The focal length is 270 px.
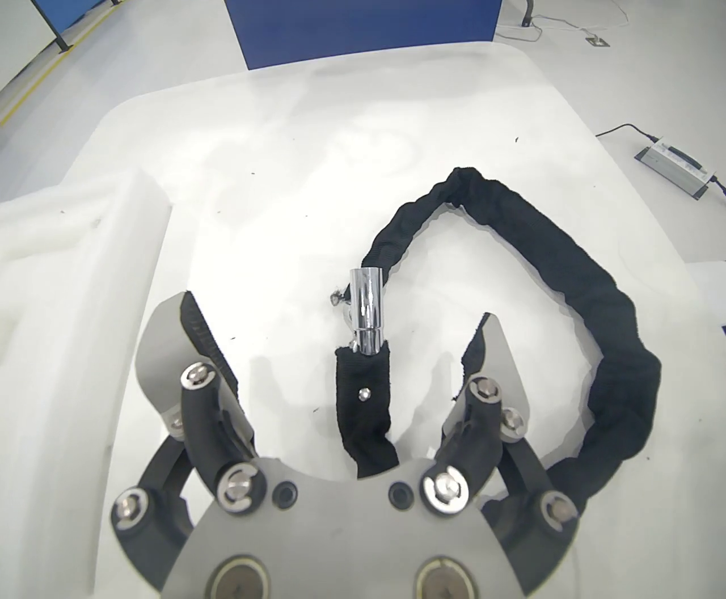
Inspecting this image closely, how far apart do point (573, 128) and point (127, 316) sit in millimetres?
433

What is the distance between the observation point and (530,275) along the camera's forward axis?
0.187 meters

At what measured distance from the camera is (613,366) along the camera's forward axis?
0.138 metres

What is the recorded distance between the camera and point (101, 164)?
1.028 feet

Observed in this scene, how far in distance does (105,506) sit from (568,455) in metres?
0.267

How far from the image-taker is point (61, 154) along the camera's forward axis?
4.811 feet

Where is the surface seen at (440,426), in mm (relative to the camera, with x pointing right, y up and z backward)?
(53, -69, -151)

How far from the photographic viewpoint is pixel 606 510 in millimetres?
124

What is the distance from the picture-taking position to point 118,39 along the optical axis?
7.316ft

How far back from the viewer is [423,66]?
1.080 ft

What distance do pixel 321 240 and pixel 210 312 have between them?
0.101m

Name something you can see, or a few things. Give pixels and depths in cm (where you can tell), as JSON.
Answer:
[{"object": "table", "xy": [284, 169], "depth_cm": 26.5}, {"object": "chain lock", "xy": [567, 283]}]

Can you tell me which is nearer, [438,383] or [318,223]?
[438,383]

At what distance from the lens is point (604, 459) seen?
119mm

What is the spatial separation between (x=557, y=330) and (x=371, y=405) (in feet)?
0.423

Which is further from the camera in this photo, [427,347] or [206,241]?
[206,241]

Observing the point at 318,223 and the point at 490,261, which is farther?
the point at 318,223

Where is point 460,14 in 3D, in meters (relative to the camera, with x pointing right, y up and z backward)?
(0.163, 0.418, -0.358)
